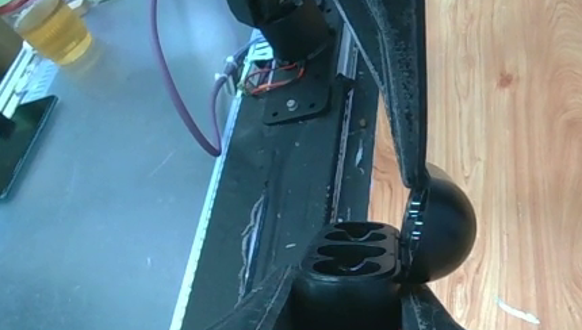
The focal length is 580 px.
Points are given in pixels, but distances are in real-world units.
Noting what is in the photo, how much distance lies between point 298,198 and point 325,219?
38 millimetres

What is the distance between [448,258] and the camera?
0.12 m

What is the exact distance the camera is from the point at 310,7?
0.58 m

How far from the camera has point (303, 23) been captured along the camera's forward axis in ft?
1.90

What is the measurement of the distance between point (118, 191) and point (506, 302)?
42.7 centimetres

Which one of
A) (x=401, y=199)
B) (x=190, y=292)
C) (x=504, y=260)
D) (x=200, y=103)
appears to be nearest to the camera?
(x=504, y=260)

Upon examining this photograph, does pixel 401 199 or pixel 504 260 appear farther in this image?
pixel 401 199

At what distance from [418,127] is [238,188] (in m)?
0.41

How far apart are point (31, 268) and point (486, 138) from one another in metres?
0.47

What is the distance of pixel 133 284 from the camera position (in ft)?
1.76

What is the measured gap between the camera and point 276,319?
0.11 metres

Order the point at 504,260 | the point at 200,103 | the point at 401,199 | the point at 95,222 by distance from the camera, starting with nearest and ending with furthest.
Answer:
1. the point at 504,260
2. the point at 401,199
3. the point at 95,222
4. the point at 200,103

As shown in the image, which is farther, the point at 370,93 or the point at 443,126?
the point at 370,93

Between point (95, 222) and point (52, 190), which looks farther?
point (52, 190)

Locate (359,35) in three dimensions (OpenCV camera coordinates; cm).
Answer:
(2.0, -3.7, 17.1)

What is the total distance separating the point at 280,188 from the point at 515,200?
20.8cm

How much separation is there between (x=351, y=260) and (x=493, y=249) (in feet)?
0.95

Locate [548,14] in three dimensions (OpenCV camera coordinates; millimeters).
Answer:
(227, -134, 497)

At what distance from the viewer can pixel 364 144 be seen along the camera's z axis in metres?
0.51

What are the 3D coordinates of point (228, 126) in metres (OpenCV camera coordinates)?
(-0.062, -0.038, 0.614)

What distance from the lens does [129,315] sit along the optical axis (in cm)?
51.4

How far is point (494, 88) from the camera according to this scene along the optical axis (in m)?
0.47

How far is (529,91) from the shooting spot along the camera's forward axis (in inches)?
17.87
